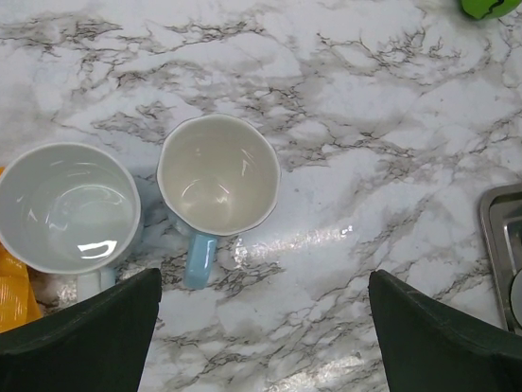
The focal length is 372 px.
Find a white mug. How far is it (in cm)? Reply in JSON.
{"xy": [63, 208], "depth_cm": 31.6}
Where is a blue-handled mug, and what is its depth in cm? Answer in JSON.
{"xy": [220, 175], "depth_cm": 31.0}
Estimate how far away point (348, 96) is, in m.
0.413
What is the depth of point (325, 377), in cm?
36.7
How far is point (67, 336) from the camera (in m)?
0.085
